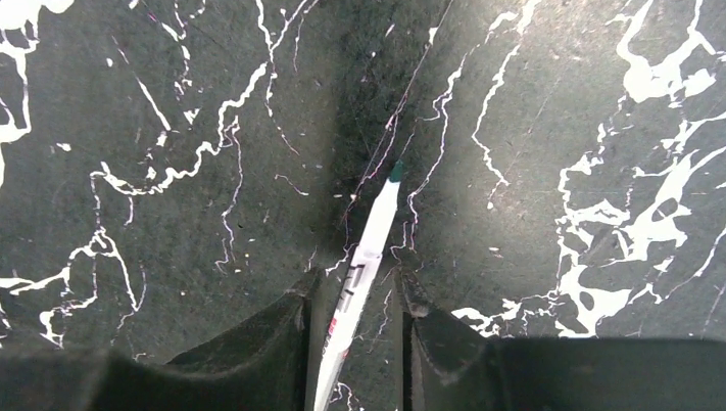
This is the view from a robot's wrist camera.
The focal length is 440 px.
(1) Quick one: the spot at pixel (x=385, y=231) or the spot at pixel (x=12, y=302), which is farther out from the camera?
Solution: The spot at pixel (x=12, y=302), it's more distant.
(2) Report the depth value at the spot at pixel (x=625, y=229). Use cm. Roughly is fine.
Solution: Close to 15cm.
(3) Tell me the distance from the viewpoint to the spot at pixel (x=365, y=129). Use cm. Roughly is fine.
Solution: I'd estimate 15cm.
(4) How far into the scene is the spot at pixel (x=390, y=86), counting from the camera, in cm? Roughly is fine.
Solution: Maybe 14cm.
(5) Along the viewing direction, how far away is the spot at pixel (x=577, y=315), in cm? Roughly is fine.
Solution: The camera is 17cm from the spot at pixel (x=577, y=315).
